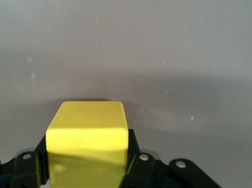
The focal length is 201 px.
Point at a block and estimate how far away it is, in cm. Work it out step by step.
Location: (86, 136)
Edges: (45, 145), (128, 145)
Size in pixels = 128 - 45 = 83 px
True size ≈ 5.0 cm
Depth = focal length × true size / size in pixels = 201 × 5.0 / 83 = 12.1 cm
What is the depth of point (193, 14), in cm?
16.8
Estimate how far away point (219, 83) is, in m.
0.177
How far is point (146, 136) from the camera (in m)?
0.183
